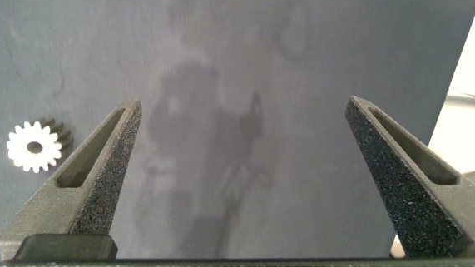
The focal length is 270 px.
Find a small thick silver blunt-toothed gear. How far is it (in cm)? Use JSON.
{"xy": [38, 145], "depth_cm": 27.9}
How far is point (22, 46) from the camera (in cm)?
27.8
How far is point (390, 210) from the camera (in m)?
0.09
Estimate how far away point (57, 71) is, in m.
0.29
